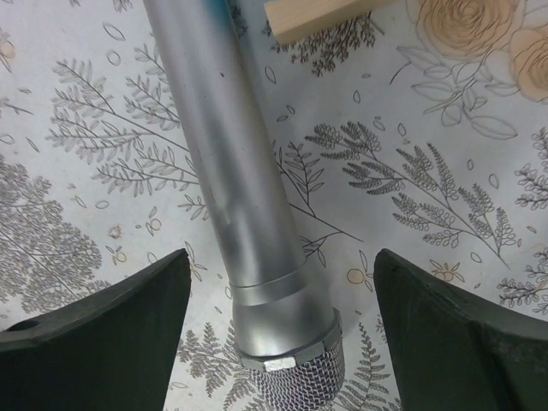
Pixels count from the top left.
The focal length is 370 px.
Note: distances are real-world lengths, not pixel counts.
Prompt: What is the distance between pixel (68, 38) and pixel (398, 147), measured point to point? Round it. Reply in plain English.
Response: Best guess: 16 cm.

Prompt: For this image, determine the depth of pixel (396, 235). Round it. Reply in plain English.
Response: Around 17 cm.

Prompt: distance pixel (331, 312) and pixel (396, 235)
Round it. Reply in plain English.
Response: Just about 5 cm.

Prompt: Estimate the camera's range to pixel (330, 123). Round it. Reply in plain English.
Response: Somewhere near 17 cm.

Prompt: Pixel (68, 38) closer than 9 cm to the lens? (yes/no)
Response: no

